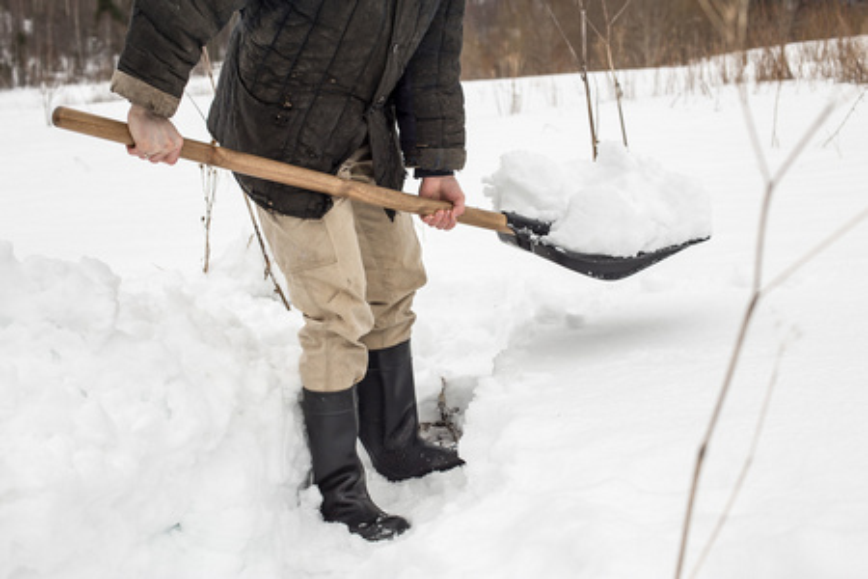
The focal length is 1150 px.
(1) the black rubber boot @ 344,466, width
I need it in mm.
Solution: ~99 mm
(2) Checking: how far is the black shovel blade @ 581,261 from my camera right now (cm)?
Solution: ~283.1 cm
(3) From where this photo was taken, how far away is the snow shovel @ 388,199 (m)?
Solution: ~2.470 m
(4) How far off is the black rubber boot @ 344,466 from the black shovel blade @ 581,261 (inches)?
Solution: ~30.9 in
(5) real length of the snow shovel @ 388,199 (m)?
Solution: ~1.458 m
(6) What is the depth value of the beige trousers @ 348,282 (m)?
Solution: ~2.426 m
